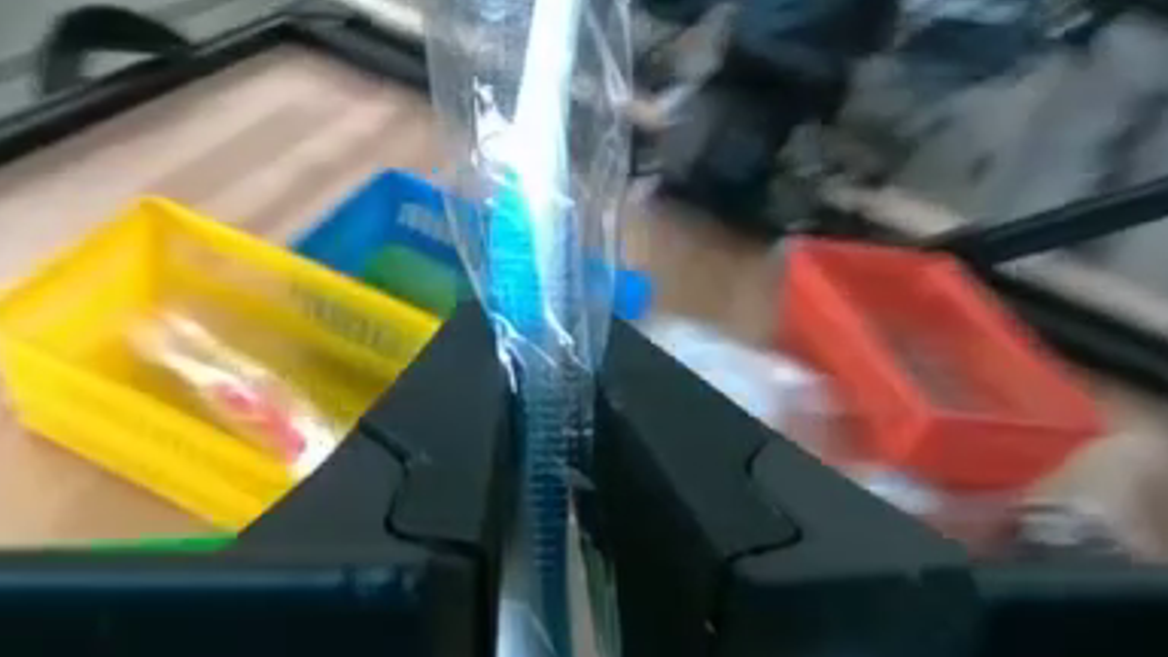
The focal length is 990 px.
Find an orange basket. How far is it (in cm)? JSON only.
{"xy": [950, 336], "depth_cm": 58.3}
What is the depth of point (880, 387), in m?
0.496
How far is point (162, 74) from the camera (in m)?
0.671
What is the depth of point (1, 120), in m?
0.563
